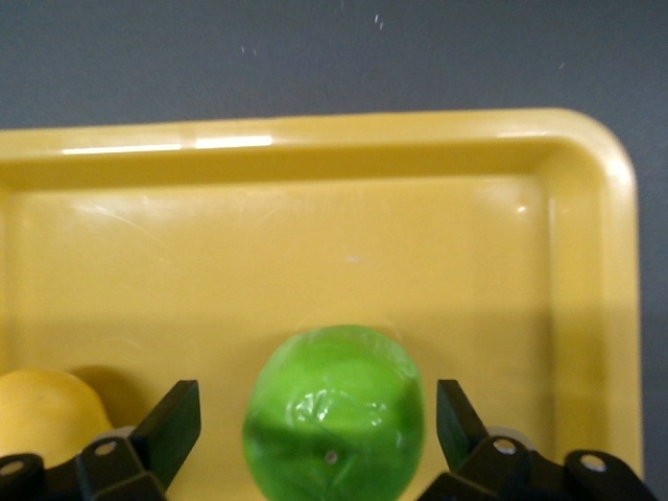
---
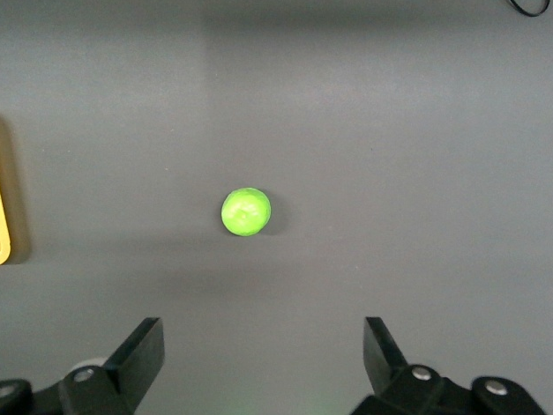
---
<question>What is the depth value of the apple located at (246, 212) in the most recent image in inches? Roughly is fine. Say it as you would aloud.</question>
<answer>Twenty inches.</answer>
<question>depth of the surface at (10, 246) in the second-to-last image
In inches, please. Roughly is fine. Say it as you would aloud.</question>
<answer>Eight inches.</answer>
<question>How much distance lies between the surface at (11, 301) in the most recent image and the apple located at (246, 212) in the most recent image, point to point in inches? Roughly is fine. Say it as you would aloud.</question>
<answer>Nineteen inches.</answer>
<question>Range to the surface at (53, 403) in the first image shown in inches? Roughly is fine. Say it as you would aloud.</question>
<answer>Six inches.</answer>
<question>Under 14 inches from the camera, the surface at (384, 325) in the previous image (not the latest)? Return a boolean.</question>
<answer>True</answer>
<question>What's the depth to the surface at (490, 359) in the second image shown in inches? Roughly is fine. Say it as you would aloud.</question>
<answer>Twenty-five inches.</answer>
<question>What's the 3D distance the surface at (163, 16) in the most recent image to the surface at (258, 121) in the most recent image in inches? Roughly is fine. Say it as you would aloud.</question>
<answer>Eight inches.</answer>
